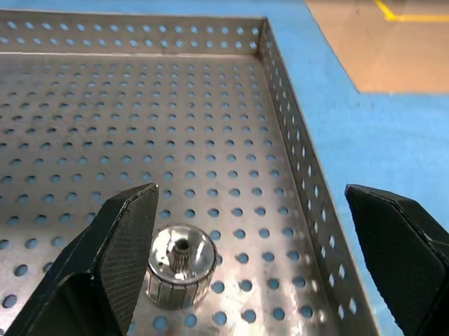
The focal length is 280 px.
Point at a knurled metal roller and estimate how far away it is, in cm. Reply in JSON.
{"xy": [181, 265], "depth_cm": 12.3}
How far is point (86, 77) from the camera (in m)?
0.250
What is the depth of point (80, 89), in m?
0.239
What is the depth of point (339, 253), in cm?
13.9
